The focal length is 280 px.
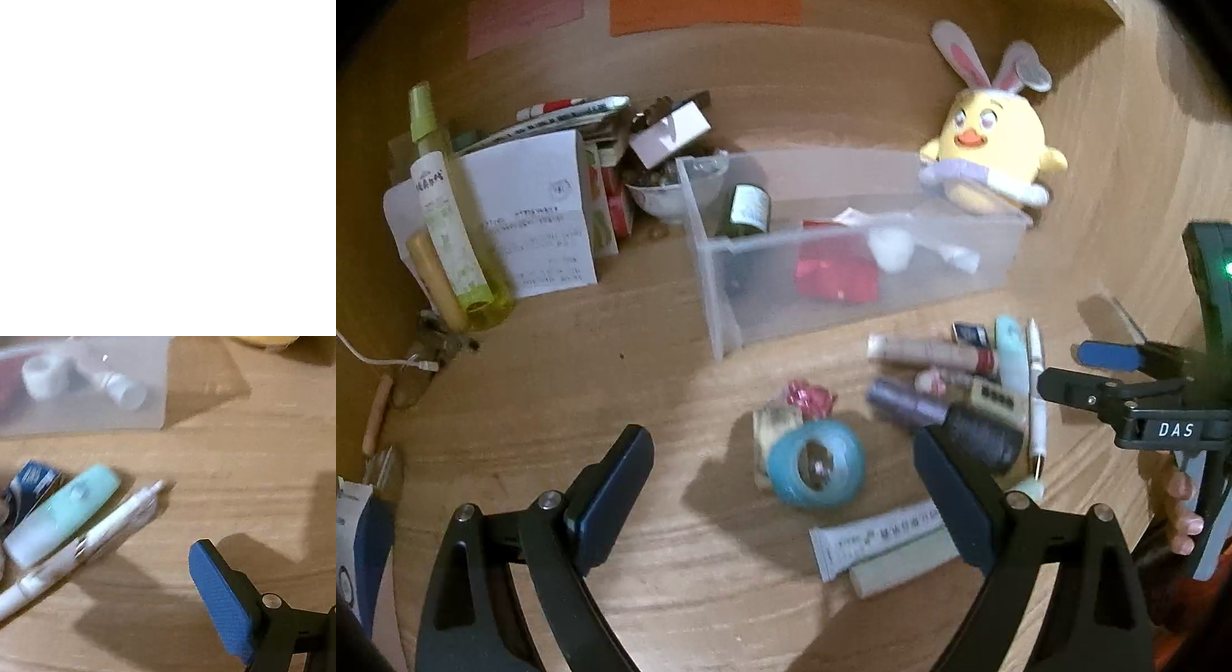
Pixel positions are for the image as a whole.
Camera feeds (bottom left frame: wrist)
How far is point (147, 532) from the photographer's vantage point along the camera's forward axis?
149 millimetres

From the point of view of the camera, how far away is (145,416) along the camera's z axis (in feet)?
0.59

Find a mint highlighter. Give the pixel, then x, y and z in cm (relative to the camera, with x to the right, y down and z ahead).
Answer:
[65, 518], at (-5.3, 0.8, 13.7)

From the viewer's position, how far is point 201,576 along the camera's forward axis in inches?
4.28

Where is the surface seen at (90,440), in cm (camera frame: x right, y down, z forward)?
(-5.3, -4.3, 18.3)

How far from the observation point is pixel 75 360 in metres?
0.13

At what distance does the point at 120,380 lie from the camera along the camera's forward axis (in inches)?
5.93

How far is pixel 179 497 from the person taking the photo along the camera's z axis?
0.16m

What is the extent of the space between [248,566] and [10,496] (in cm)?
14.1

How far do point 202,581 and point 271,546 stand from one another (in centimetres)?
6.1

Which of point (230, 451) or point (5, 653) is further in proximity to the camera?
point (230, 451)

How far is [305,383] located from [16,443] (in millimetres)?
267

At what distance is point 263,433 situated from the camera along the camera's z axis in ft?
0.63

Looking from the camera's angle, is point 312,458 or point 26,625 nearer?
point 26,625

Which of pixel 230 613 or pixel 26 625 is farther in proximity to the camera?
pixel 26 625

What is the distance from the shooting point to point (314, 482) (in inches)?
6.80

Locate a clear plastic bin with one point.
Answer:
(152, 351)

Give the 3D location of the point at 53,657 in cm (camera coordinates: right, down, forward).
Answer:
(-4.8, 7.5, 11.0)

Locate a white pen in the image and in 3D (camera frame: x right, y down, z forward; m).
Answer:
(76, 555), at (-0.044, 0.026, 0.131)

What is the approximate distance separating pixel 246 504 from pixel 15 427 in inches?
6.48
